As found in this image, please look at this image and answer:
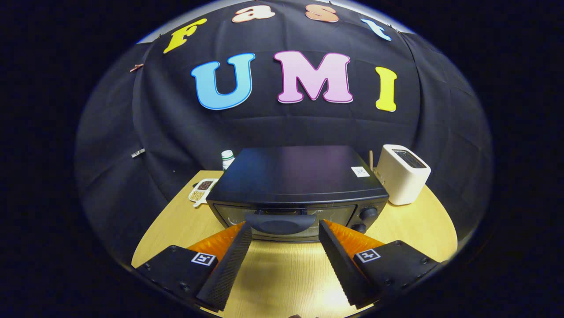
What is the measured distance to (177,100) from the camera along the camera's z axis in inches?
21.57

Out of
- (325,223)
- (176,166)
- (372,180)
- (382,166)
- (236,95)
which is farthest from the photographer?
(176,166)

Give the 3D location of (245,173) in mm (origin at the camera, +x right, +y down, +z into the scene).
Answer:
(-83, 20, 290)

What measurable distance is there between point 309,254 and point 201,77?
926 millimetres

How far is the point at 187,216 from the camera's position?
0.396 m

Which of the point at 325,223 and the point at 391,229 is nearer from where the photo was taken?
the point at 325,223

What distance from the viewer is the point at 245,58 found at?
0.478 m

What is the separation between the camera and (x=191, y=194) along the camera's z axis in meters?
0.495

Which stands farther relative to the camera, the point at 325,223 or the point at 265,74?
the point at 265,74

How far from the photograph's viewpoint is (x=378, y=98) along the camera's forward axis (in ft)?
1.933

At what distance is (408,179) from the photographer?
309mm

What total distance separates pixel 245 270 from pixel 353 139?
2.662 feet

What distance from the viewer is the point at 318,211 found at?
0.217 metres

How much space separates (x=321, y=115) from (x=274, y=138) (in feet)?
0.889

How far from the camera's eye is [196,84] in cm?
52.1

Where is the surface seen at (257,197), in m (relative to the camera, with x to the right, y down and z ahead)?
(-0.046, 0.061, 0.224)

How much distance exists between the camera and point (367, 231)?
0.310m

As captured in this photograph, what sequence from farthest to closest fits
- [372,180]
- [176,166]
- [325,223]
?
[176,166] > [372,180] > [325,223]

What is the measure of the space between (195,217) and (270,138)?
0.540 m

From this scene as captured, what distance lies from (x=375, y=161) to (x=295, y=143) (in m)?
0.544

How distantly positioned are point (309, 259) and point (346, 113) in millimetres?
717

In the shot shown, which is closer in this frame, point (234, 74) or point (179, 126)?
point (234, 74)

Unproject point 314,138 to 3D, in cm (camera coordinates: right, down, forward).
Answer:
(14.8, -15.3, 72.7)
